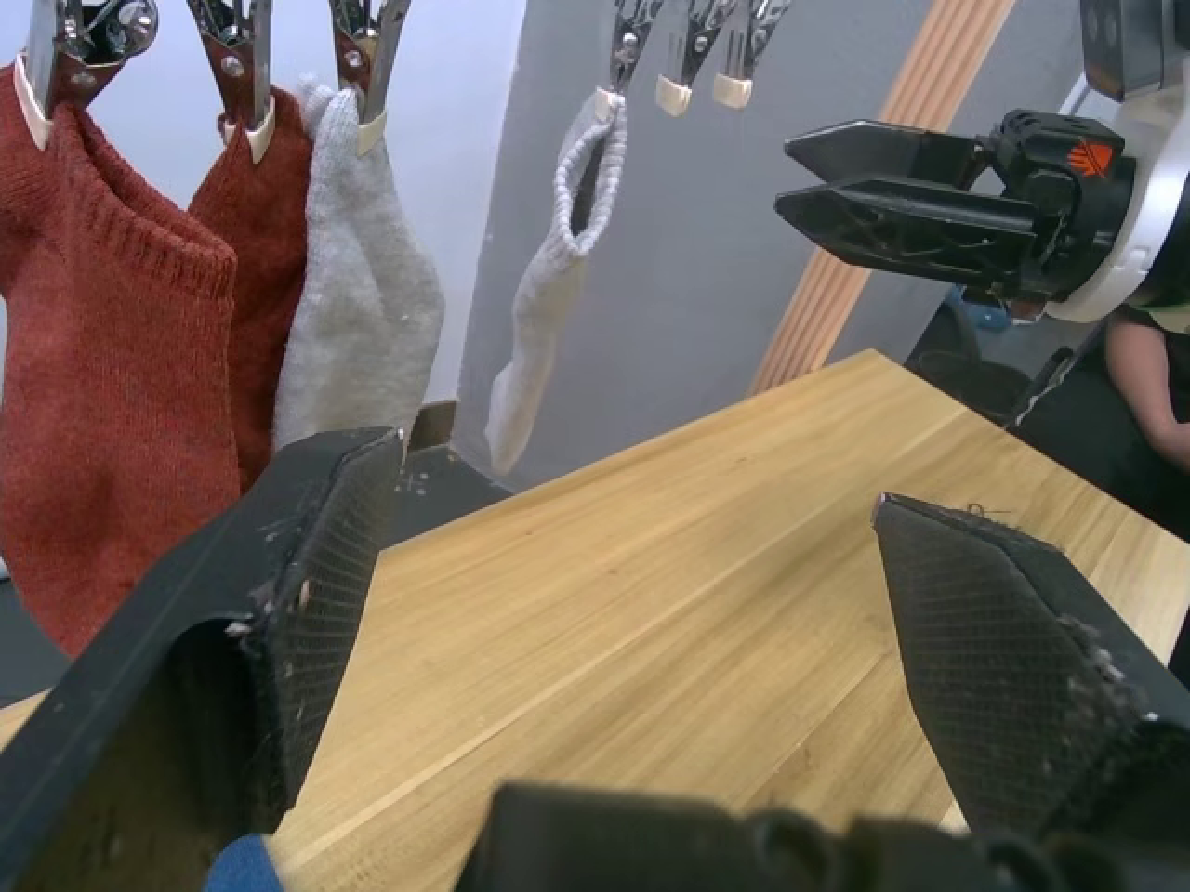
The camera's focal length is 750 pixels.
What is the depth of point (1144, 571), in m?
0.478
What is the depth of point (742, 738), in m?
0.306
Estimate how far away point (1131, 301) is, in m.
0.230
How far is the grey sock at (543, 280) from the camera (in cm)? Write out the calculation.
True span ≈ 2.3 cm
Edges: (524, 274), (579, 291)
Span in the image = √((579 − 524)² + (291 − 274)²) = 58 px
Depth = focal length × true span ÷ span in the image = 750 × 2.3 ÷ 58 = 29.7 cm
